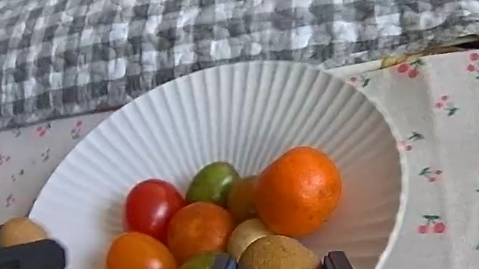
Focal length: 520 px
Question: If the red tomato at <154, 201> were pushed to the left in the image, would it end up nearer the photo's centre?
Answer: no

Question: Which side of the red tomato at <154, 201>, right or left, should a spoon go if it must sit between the red tomato at <154, 201> and the orange tomato at <301, 185> in the picture?
Answer: right

Question: Suppose a gust pushed the green tomato at <212, 185> rightward in the camera's view. Would that bring it nearer to the orange tomato at <301, 185> side to side?
Answer: yes

